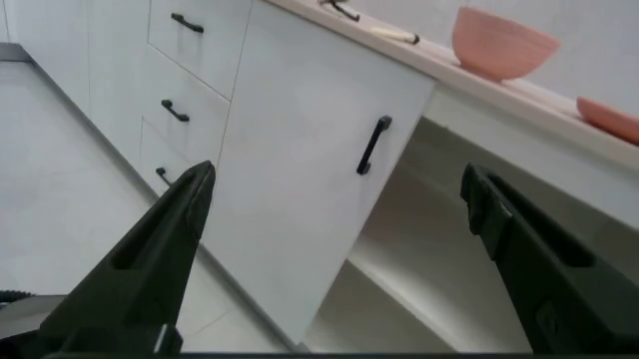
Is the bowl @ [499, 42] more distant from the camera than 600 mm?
No

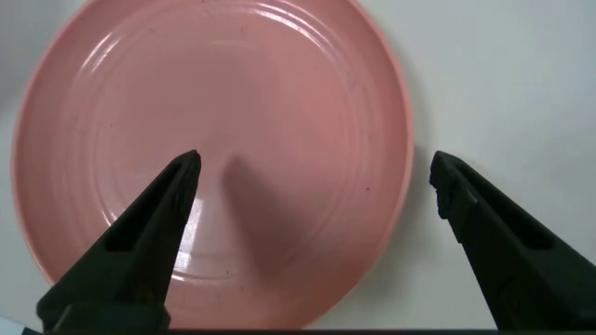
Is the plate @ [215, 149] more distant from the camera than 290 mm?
No

